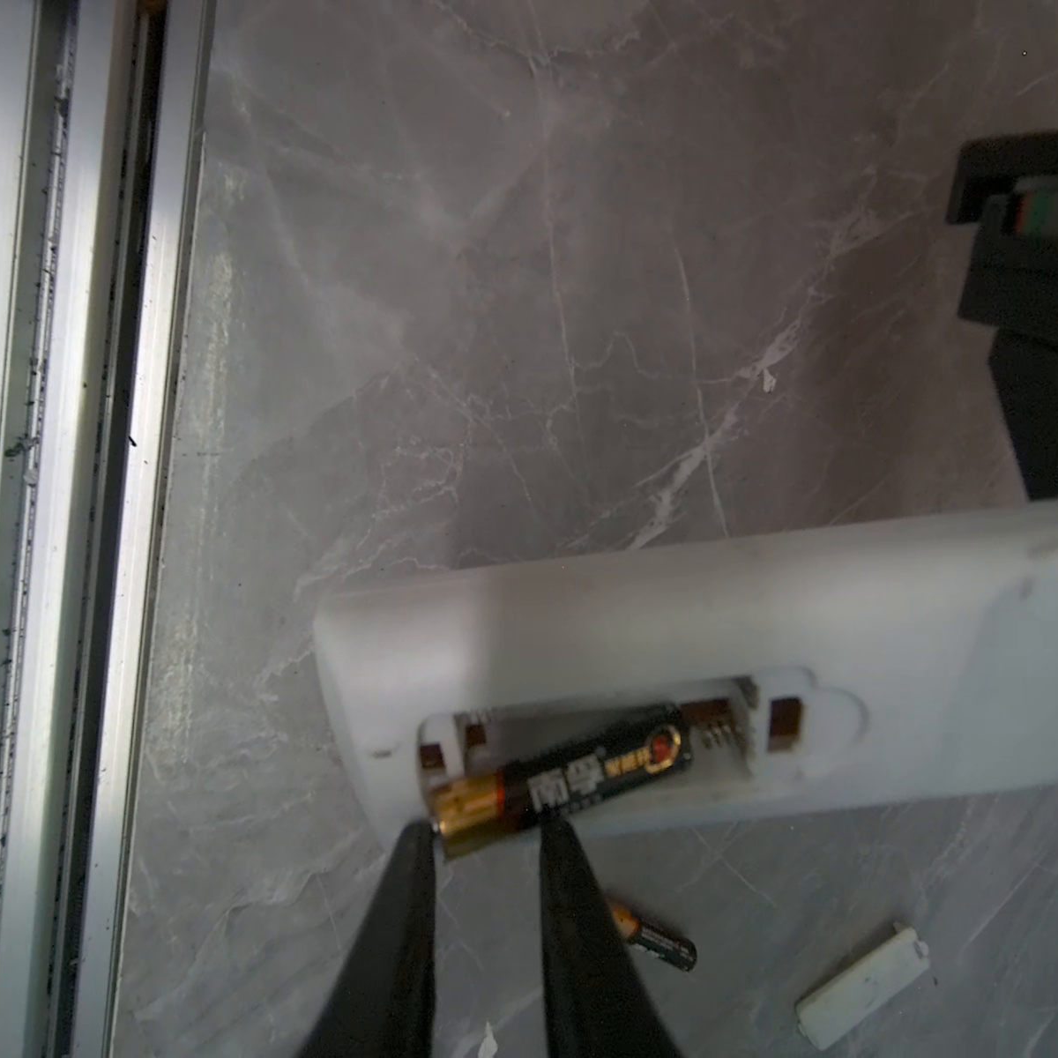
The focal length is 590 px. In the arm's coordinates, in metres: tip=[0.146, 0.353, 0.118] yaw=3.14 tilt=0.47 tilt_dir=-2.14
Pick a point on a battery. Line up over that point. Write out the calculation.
Battery: at (493, 806)
Going straight down, the gripper lands at: (492, 851)
Gap right in the picture ≈ 0.000 m
Gap up in the picture ≈ 0.007 m
Picture right, in the arm's axes = (cos(yaw), sin(yaw)) = (cos(3.14), sin(3.14)) = (-1.000, 0.002)
Picture up, in the arm's axes = (-sin(yaw), cos(yaw)) = (-0.002, -1.000)
Move = gap right × picture right + gap up × picture up = 0.000 × (-1.000, 0.002) + 0.007 × (-0.002, -1.000) = (0.000, -0.007) m
Goal = tip + move = (0.146, 0.353) + (0.000, -0.007) = (0.146, 0.346) m
Distance to move = √(0.000² + (-0.007)²) = 0.007 m
Lined up before moving (within 0.02 m)? 0.007 < 0.02, so yes
